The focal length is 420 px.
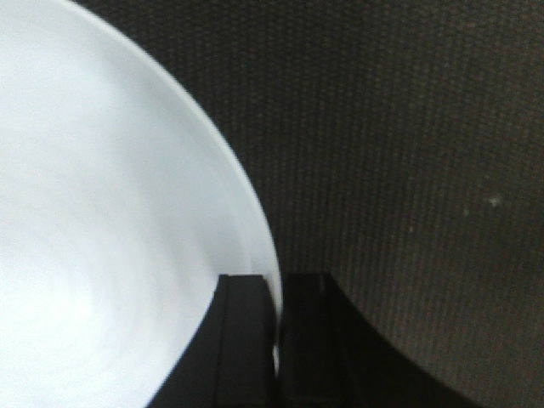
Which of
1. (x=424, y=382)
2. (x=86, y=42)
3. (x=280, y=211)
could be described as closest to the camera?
(x=424, y=382)

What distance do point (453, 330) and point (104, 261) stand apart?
0.370ft

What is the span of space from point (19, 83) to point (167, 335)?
0.282 ft

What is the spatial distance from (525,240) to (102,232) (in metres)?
0.124

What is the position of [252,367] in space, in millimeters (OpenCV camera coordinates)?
(-3, 32, 75)

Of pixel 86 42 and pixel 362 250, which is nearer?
pixel 86 42

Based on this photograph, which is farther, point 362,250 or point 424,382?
point 362,250

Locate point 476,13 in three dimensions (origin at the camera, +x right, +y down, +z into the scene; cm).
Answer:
(5.3, -4.6, 10.9)

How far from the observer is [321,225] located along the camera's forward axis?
131 millimetres

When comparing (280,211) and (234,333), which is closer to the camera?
(234,333)

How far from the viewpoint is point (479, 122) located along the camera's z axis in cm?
11.8

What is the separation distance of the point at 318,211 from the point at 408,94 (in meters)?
0.042

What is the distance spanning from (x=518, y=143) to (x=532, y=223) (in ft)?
0.083

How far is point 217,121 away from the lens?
120 millimetres

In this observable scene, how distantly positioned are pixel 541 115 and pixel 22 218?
0.487 feet

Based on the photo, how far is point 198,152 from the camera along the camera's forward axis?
113 mm

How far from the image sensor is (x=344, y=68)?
0.116m

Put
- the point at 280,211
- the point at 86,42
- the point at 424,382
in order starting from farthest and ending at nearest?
the point at 280,211
the point at 86,42
the point at 424,382

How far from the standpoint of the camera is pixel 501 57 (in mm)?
113

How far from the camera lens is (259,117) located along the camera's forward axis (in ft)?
0.395

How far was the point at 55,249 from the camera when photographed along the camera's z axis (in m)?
0.124

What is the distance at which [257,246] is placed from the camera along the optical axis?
118mm

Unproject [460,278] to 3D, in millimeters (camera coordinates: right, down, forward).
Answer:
(59, 28, 133)
